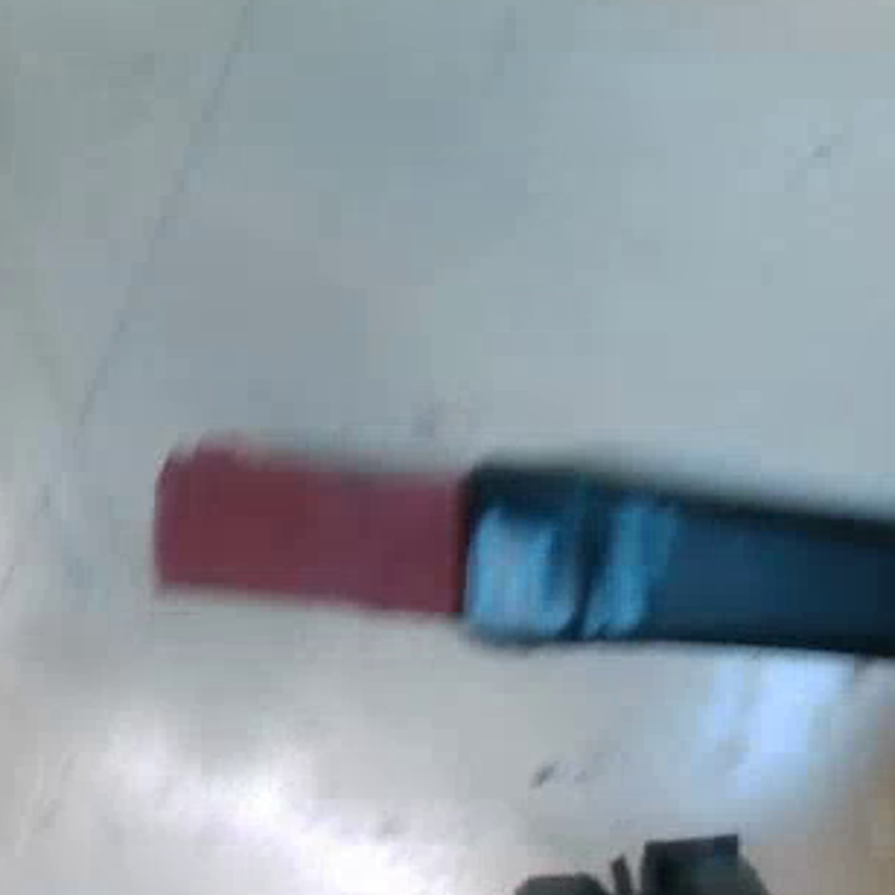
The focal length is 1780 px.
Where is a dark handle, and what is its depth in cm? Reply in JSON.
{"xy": [584, 558], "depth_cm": 24.5}
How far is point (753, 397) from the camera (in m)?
0.267
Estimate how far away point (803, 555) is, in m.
0.244
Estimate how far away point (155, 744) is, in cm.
28.6
